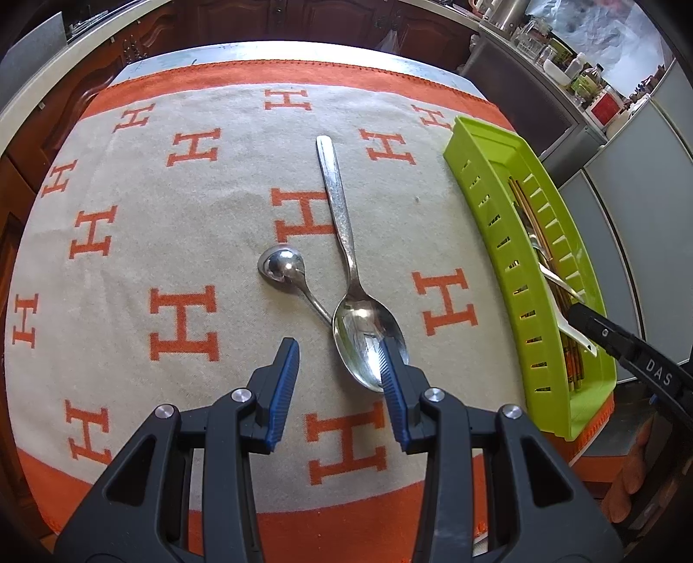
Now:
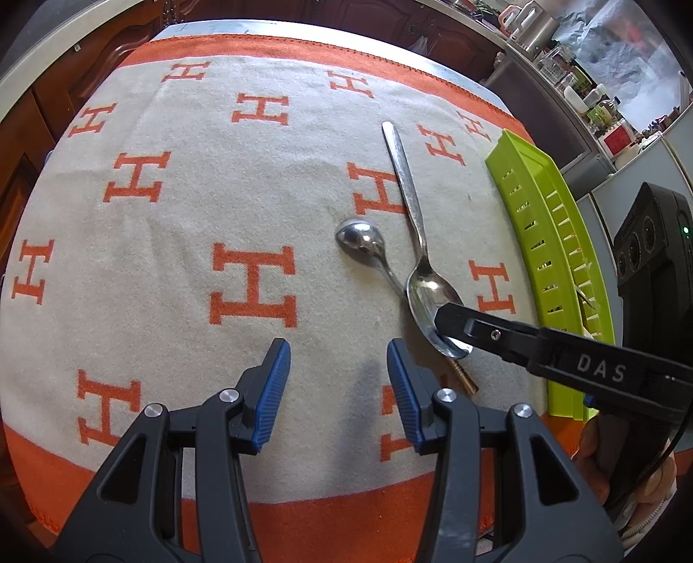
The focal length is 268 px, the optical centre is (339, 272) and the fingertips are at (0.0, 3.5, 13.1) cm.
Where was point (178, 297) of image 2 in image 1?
[126, 339]
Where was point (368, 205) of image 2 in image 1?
[291, 231]
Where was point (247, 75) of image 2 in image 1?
[185, 112]
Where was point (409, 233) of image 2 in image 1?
[338, 254]
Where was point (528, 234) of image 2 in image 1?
[493, 230]
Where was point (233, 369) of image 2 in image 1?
[169, 398]
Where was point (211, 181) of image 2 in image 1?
[146, 230]
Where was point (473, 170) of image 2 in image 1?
[425, 167]
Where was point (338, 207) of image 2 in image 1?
[258, 238]
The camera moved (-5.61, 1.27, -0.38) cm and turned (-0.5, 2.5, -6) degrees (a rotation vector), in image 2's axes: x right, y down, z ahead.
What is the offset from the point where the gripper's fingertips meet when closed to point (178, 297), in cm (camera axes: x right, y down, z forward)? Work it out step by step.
In image 1: (126, 339)
Lens distortion: too large to triangulate
Depth ≈ 12.0 cm
Right of the camera ≈ -8.3 cm
Down from the camera ≈ 1.3 cm
Offset = (right, down, depth) - fingertips = (-8.3, 1.3, 12.0) - (0.0, 3.5, 13.1) = (-8.3, -2.2, -1.1) cm
Between the fingers? no
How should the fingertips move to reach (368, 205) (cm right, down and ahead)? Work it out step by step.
In image 1: (291, 231)
Lens distortion: small
With the camera's turn undone = (291, 231) rotated by (0.5, -2.5, 6) degrees = (284, 223)
Disparity in x = 284 - 368 = -84 px
Pixels from centre = 284 - 339 = -55 px
Depth = (focal length · move right - pixels from centre · move ahead) / disparity = (268 · (-5.61) - (-55) · (-0.38)) / (-84) = (-1503.48 - 20.9) / (-84) = -1524.38 / (-84) = 18.1 cm
Right of the camera = (x - centre x) · depth / focal length = (368 - 339) · 18.1 / 268 = 2.0 cm
Down from the camera = (y - centre y) · depth / focal length = (205 - 272) · 18.1 / 268 = -4.5 cm
Offset = (right, down, depth) - fingertips = (2.0, -4.5, 18.1) - (0.0, 3.5, 13.1) = (2.0, -8.0, 5.0) cm
Between the fingers? no
